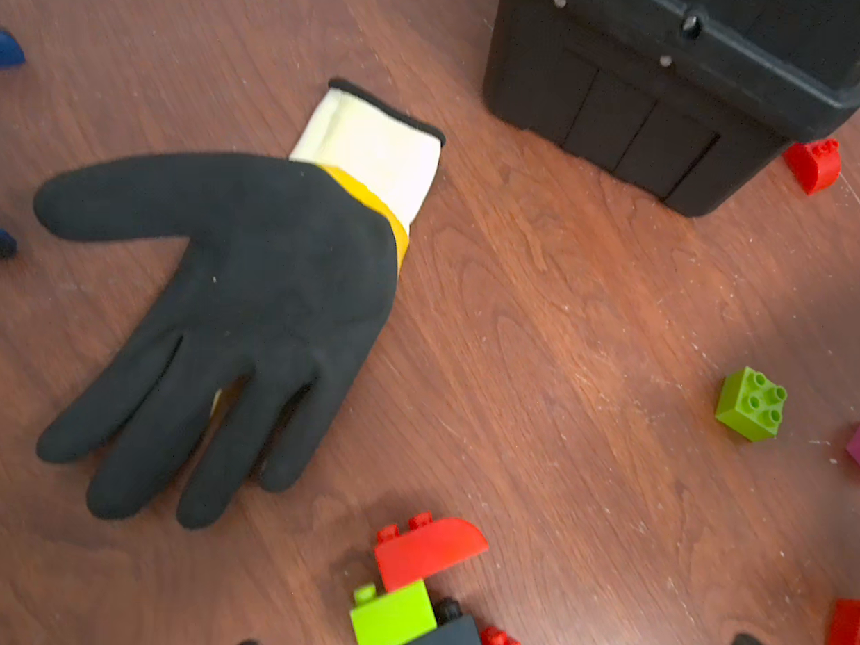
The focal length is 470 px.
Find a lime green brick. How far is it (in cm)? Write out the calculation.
Pixel: (753, 399)
Opposite edges: (739, 432), (764, 376)
Apparent size = √((764 − 739)² + (432 − 376)²) = 61 px
Real size ≈ 3.7 cm
Depth = focal length × real size ÷ apparent size = 470 × 3.7 ÷ 61 = 28.5 cm
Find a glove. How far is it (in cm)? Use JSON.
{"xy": [267, 315], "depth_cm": 22.9}
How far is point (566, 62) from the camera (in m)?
0.272
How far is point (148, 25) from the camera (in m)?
0.273
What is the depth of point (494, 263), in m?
0.293
